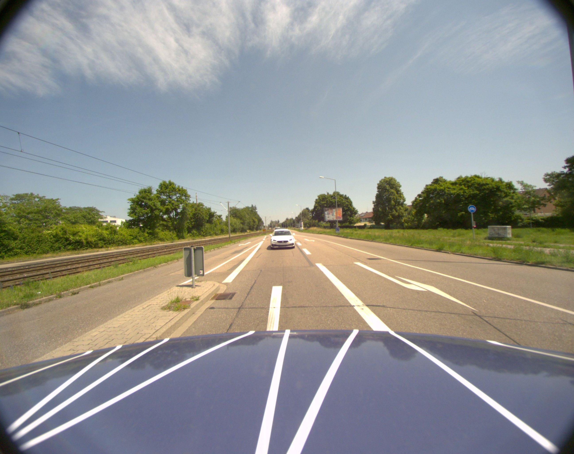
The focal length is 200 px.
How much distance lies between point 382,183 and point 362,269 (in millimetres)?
58218

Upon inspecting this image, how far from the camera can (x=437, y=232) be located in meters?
26.0

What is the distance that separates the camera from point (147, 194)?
102ft

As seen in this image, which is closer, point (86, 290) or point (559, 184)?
point (86, 290)

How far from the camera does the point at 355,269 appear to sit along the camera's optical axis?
306 inches

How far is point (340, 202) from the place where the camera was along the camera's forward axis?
74.4 metres

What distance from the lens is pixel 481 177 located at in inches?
1456

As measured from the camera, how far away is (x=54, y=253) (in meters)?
19.3

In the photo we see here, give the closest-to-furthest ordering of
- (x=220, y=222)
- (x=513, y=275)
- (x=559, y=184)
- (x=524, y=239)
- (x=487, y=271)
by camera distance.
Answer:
(x=513, y=275)
(x=487, y=271)
(x=524, y=239)
(x=559, y=184)
(x=220, y=222)

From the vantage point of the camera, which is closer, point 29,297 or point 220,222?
point 29,297

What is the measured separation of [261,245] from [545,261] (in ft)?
57.9

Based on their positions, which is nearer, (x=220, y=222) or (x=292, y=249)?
(x=292, y=249)

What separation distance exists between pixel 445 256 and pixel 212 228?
53.2m

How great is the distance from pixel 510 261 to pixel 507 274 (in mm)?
2161

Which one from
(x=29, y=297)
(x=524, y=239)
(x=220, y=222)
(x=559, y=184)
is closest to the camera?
(x=29, y=297)

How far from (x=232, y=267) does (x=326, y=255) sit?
5.37m

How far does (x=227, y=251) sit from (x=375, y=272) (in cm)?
1201

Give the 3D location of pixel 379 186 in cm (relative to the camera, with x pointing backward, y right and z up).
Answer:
(-5726, 2593, 1202)

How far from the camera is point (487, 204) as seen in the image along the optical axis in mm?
33622

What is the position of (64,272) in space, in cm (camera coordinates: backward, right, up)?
(-1023, -1138, -217)

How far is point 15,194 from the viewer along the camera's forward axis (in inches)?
2378

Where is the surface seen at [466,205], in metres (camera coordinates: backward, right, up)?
(-34.97, 30.86, 4.15)

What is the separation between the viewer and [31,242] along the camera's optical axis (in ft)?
58.2
